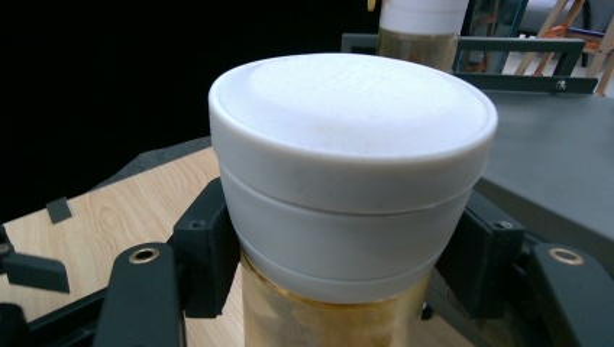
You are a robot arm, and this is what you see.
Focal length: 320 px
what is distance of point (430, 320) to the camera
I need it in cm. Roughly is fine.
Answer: 26 cm
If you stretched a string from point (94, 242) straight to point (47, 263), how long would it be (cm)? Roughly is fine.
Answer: 15 cm
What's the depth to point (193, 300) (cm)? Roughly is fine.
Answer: 7 cm
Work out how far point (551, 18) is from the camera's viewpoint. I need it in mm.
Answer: 1780 mm
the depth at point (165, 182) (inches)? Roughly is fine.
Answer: 17 in
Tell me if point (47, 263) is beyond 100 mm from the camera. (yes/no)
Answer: yes
